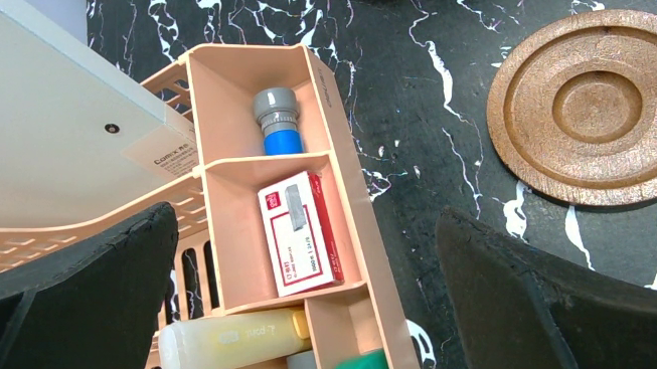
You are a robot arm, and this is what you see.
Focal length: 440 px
Turning the picture 90 degrees clockwise into portrait, which half would hold the ringed coaster located at (612, 102), the top or bottom?

bottom

To move the peach desk organizer located at (217, 75) closer to the middle of the picture, which way would it have to go, right or left?

right

